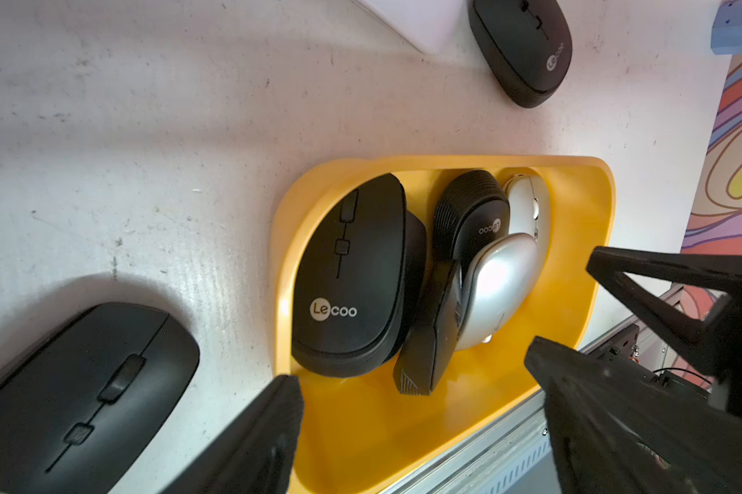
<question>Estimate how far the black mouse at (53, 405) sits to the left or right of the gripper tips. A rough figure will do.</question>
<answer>13 centimetres left</answer>
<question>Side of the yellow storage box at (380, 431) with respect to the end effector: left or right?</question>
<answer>Left</answer>
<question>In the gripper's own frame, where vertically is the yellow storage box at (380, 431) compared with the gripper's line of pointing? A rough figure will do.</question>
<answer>12 centimetres down</answer>
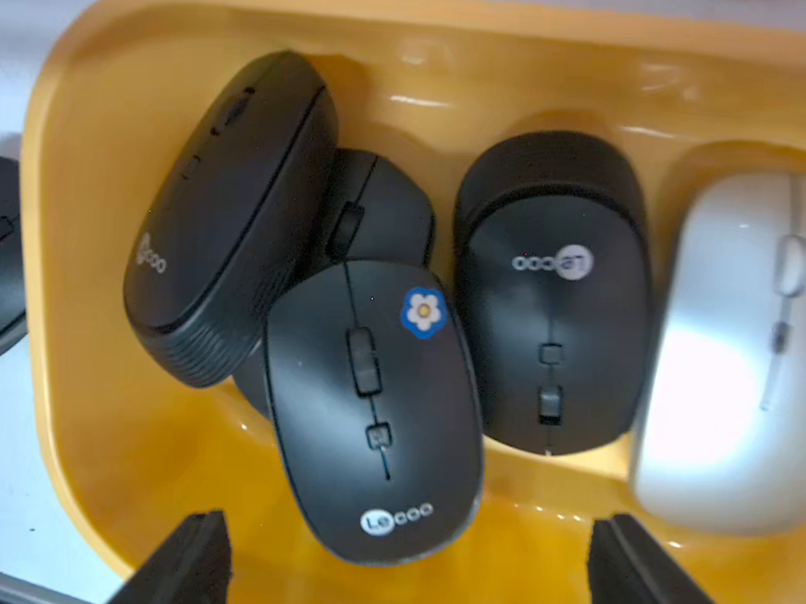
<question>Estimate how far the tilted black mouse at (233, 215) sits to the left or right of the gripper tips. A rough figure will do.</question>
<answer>5 centimetres left</answer>
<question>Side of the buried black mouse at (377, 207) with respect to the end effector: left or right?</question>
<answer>Left</answer>
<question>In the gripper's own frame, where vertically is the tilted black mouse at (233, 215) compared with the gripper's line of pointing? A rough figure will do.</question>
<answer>3 centimetres up</answer>
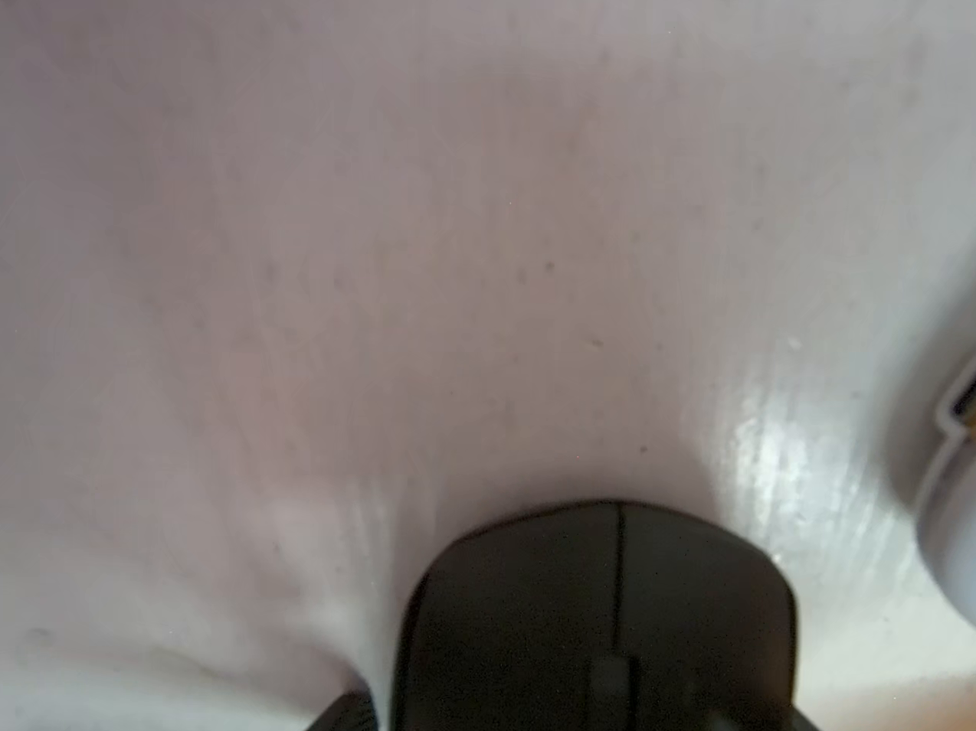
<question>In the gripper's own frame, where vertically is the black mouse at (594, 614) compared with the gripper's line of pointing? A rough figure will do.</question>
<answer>4 centimetres up</answer>
